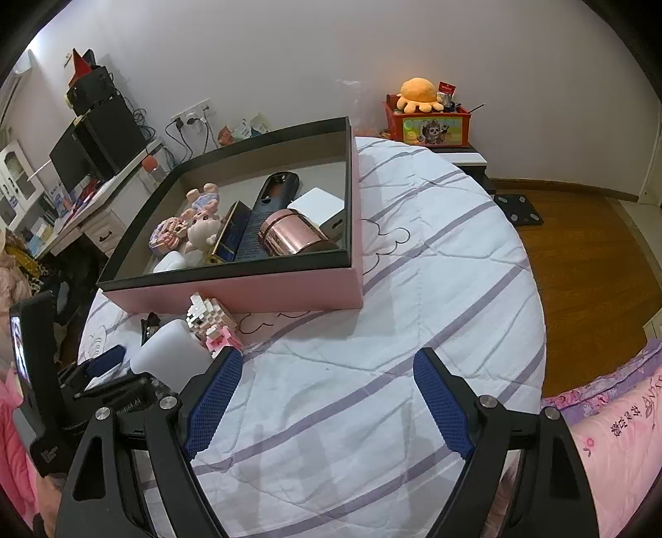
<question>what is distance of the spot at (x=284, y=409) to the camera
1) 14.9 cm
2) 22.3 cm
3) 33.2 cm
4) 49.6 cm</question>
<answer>1)</answer>
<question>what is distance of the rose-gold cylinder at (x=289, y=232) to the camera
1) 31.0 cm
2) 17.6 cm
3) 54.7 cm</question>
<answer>2)</answer>
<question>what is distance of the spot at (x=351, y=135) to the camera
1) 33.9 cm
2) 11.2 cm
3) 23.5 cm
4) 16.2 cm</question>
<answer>3)</answer>
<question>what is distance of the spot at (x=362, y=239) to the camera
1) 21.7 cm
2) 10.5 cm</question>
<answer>1)</answer>
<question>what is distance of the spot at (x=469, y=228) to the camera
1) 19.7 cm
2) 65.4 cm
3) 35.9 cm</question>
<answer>1)</answer>
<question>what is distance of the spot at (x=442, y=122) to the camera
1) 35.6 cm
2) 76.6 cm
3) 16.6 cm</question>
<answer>2)</answer>
